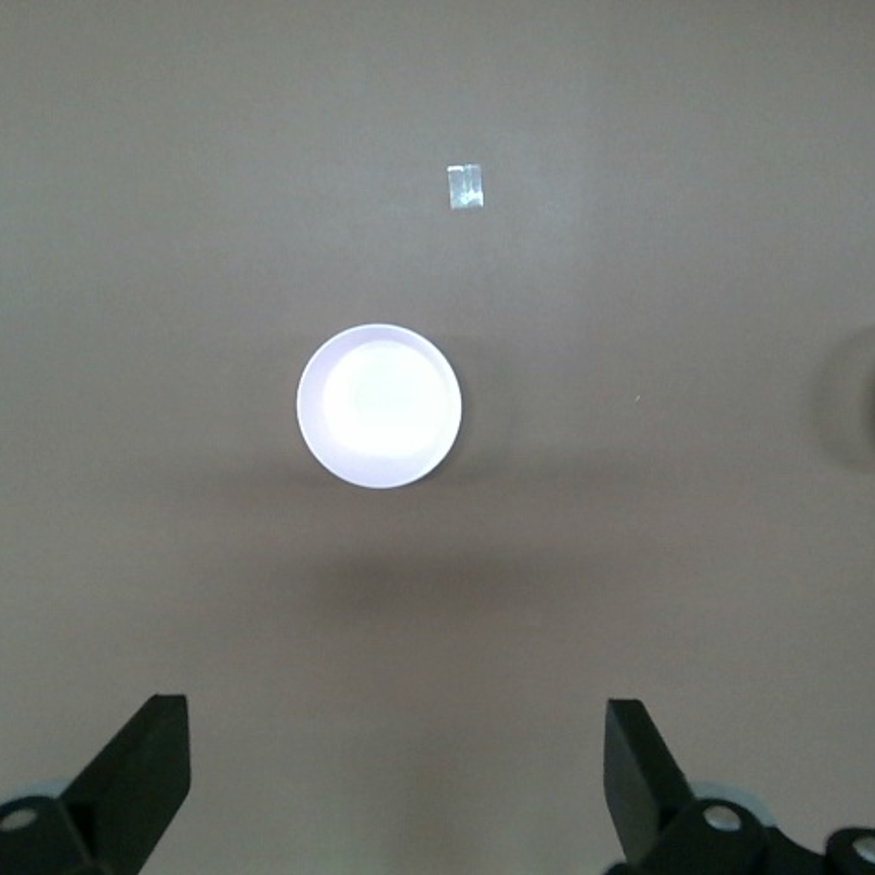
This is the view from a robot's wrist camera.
> Looking at the white bowl at (380,409), how wide is it, in centimetres? Leave out the unit.
12.5
> Tell me the distance from the viewpoint to the white bowl at (380,409). In centimetres, please. Leave out the unit.
55.7
